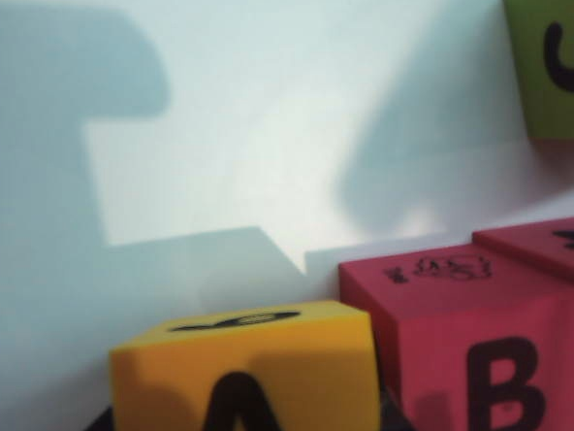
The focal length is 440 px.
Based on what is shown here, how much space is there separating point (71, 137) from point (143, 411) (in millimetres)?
83

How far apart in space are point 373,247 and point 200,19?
0.296 feet

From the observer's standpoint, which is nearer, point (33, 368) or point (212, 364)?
point (212, 364)

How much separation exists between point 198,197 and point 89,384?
69 mm

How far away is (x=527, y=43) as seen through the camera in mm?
137

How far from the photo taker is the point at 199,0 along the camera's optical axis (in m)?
0.129

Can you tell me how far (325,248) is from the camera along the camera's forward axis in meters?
0.149

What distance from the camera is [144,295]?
0.141 m

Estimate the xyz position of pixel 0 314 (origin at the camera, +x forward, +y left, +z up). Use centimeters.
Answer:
(13.5, 8.6, -3.0)

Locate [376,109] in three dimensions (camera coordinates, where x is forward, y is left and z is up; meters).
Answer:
(0.143, -0.029, 0.035)

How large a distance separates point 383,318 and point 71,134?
10.1 centimetres

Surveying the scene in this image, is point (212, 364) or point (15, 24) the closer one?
point (212, 364)

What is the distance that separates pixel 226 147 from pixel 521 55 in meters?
0.100

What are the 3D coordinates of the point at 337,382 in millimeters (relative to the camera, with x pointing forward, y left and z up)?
(84, -10, -32)

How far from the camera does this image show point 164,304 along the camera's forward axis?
0.143 m

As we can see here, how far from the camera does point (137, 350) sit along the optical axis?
84mm

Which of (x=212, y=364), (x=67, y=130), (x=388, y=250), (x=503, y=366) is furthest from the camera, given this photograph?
(x=388, y=250)

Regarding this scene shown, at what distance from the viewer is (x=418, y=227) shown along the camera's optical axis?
0.502 ft

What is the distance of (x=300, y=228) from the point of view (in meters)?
0.146

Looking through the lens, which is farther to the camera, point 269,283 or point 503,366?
point 269,283

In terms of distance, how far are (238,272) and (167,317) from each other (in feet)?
0.088

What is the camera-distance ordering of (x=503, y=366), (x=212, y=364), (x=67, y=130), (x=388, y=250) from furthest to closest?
(x=388, y=250)
(x=67, y=130)
(x=503, y=366)
(x=212, y=364)

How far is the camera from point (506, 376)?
11.0 centimetres
